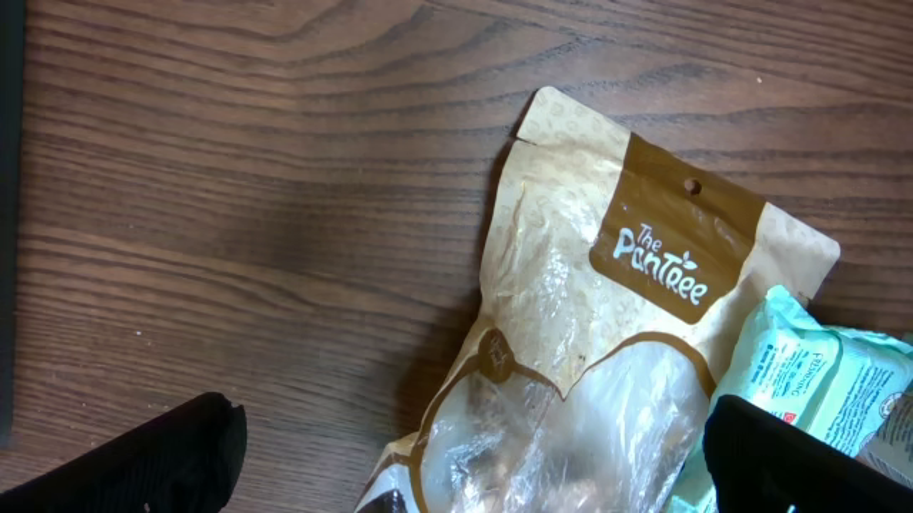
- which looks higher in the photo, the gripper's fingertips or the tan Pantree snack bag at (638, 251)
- The tan Pantree snack bag at (638, 251) is higher in the photo.
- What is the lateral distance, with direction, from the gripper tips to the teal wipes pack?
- That's 146 millimetres right.
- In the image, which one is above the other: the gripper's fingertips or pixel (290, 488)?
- In the image, the gripper's fingertips are above pixel (290, 488).
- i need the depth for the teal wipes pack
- That's 182 millimetres.
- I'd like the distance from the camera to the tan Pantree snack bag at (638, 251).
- That's 182 millimetres.
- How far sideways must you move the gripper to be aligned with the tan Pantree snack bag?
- About 71 millimetres right, I think.
